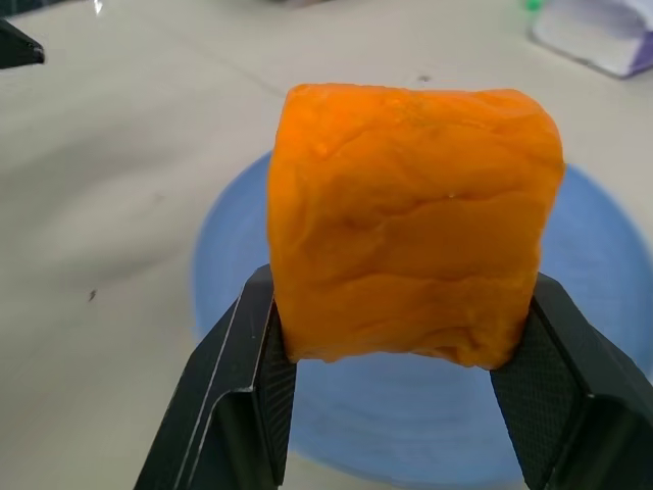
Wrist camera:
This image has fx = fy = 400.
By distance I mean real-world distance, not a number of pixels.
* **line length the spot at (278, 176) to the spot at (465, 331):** 42 mm
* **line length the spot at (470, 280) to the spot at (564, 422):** 26 mm
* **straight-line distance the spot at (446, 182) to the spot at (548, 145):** 19 mm
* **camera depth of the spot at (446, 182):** 62 mm
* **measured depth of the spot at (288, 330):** 70 mm
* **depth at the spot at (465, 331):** 70 mm
